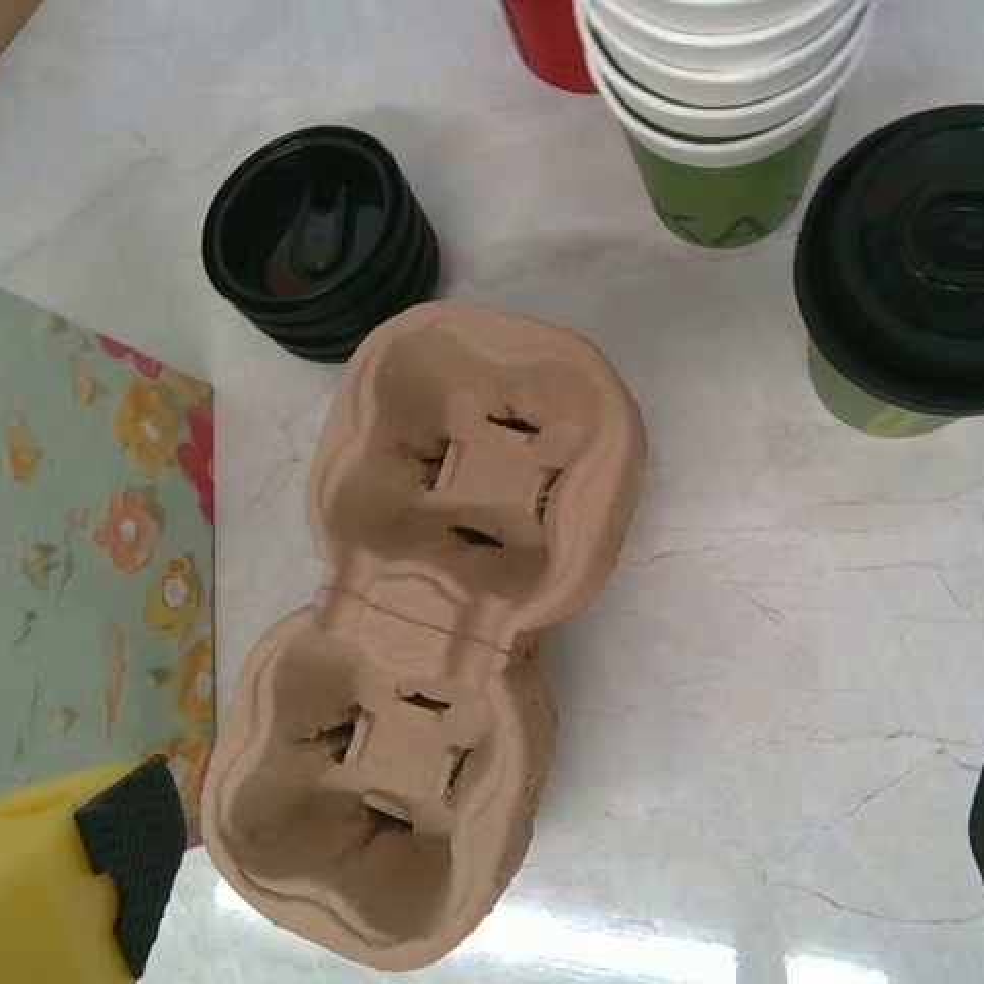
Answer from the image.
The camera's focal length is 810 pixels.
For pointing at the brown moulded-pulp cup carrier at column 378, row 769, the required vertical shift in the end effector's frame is down.
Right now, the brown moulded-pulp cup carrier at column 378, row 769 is 23 cm from the gripper tips.
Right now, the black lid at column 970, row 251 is 19 cm from the gripper tips.
